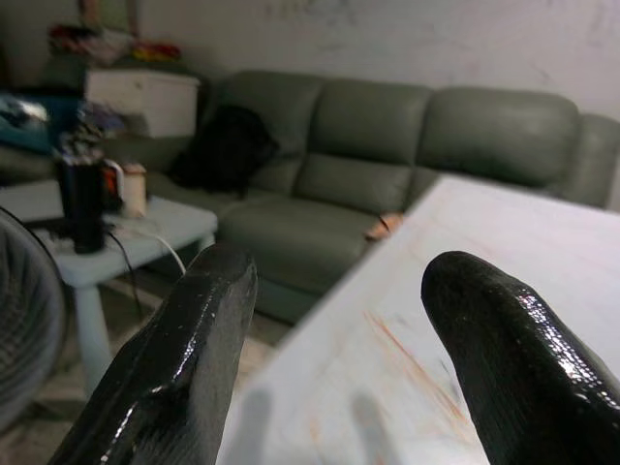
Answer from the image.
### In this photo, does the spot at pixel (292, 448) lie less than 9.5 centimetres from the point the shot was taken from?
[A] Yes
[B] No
[B]

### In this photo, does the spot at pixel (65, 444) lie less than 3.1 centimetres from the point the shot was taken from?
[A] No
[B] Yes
[A]

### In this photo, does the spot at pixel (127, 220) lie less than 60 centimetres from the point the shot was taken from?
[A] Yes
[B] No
[B]

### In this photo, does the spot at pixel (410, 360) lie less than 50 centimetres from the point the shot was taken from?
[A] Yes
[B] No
[A]

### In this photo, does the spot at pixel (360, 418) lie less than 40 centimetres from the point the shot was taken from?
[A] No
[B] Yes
[B]

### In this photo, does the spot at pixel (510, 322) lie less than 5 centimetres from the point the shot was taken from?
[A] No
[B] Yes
[A]

